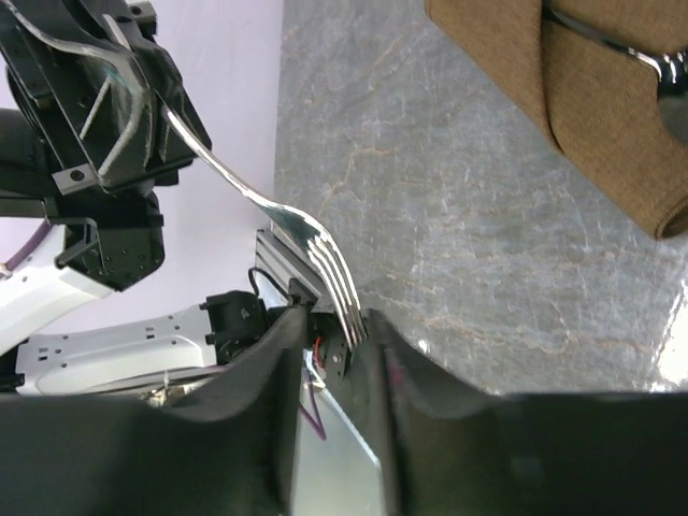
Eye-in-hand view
Q1. Let me know the depth of pixel (x=220, y=54).
A1. 68.8 centimetres or so.

Q2. Camera distance of pixel (x=495, y=62)?
A2. Roughly 26.4 centimetres from the viewpoint.

Q3. Can you tell how far pixel (x=360, y=169) is from the camera?
A3. Close to 46.8 centimetres.

Q4. Which object, pixel (x=34, y=88) or pixel (x=206, y=94), has more distance to the camera?
A4. Pixel (x=206, y=94), by depth.

Q5. Which is the more distant of pixel (x=305, y=173) and pixel (x=267, y=282)?
A5. pixel (x=267, y=282)

